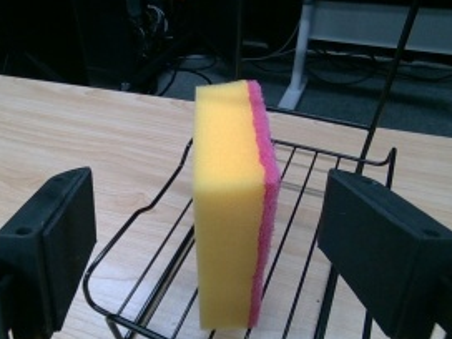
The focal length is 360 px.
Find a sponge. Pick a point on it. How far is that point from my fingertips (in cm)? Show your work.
Where the fingertips would meet: at (207, 202), depth ~ 11.2 cm
Sponge: at (236, 173), depth ~ 12.3 cm
Forward = object depth - fingertip depth = 12.3 - 11.2 = 1.1 cm
Right of the fingertips ~ 1.1 cm
Down from the fingertips ~ -0.9 cm
Total distance = sqrt(forward**2 + right**2 + down**2) = sqrt(1.1**2 + 1.1**2 + (-0.9)**2) = 1.8 cm
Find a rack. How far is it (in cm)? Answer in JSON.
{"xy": [153, 311], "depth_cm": 24.2}
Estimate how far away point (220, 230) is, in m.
0.135
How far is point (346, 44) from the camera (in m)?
1.740
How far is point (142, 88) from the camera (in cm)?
166.8
